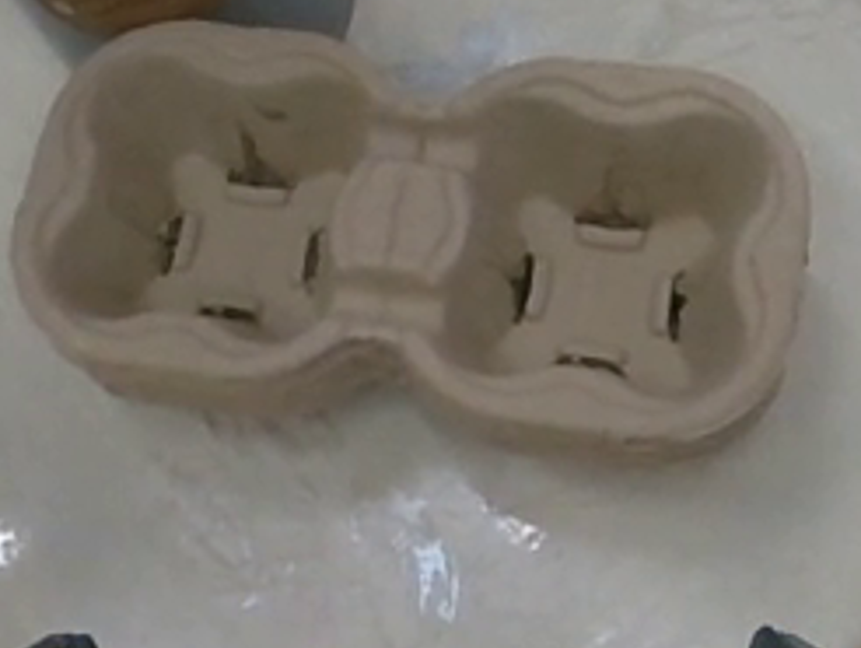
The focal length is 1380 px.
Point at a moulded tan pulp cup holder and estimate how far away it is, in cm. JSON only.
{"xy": [565, 246], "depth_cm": 40.5}
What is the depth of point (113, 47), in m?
0.39
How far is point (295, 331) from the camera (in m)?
0.41
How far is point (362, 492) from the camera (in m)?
0.43
